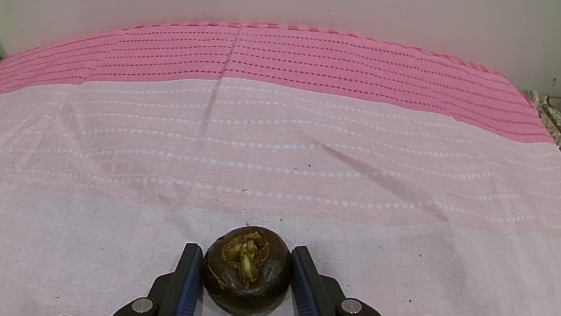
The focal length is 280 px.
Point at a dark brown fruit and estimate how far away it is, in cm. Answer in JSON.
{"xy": [246, 266], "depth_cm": 10.2}
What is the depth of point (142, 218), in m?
0.138
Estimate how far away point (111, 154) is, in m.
0.166
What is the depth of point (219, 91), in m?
0.210
